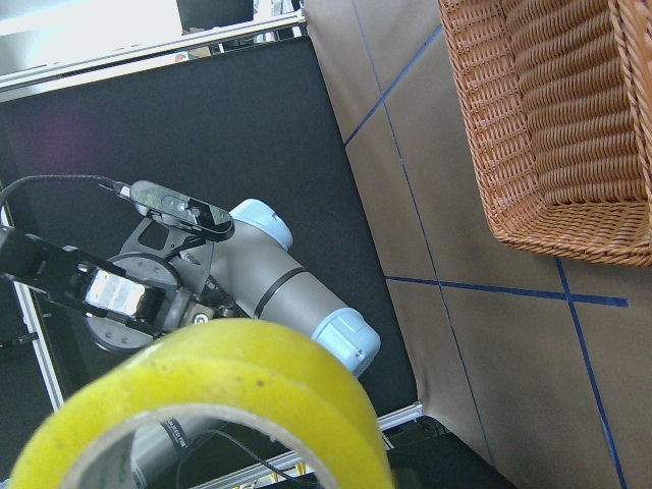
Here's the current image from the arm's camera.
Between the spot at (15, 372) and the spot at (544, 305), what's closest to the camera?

The spot at (544, 305).

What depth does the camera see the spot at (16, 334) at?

About 1172 mm.

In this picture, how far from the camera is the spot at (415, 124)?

About 859 mm.

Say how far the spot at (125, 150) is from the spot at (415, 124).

About 822 mm.

